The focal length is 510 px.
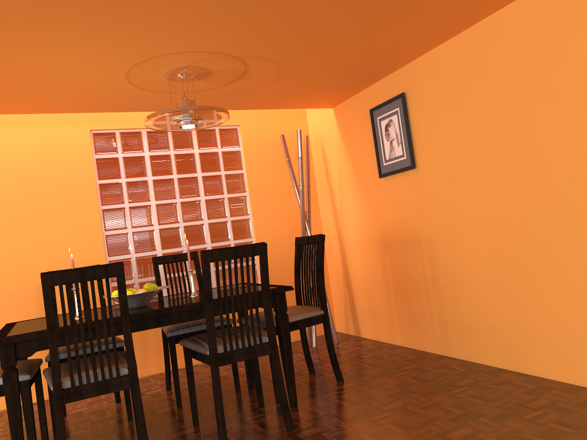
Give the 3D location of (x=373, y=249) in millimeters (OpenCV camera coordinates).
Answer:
(551, 203, 3504)

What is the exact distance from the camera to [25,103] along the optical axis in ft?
9.01

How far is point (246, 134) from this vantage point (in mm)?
3933

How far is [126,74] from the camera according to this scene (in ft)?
8.27

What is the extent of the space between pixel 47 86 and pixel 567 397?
2768 mm

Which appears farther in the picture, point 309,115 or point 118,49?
point 309,115

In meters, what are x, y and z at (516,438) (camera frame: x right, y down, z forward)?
(0.78, 0.76, 1.78)

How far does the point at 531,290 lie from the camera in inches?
92.9

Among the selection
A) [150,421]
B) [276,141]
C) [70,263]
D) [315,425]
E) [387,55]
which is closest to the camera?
[315,425]

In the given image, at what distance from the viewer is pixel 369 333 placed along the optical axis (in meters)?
3.67

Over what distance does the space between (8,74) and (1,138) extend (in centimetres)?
108

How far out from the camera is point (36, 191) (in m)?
3.29

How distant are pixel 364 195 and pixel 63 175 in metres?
2.03

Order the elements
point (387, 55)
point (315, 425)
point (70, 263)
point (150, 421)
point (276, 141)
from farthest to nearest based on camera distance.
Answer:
point (276, 141) → point (70, 263) → point (387, 55) → point (150, 421) → point (315, 425)

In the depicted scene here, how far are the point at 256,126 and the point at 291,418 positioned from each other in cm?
243

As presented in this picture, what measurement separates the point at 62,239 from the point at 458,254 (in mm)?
2471

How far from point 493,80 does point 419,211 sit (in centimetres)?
88

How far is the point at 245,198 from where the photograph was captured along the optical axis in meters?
3.90

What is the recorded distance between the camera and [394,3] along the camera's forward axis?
83.6 inches

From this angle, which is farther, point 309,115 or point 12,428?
point 309,115

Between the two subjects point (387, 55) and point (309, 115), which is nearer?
point (387, 55)

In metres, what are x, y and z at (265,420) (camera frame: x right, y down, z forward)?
(-0.13, 0.91, 2.29)

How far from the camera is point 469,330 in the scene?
9.04 feet
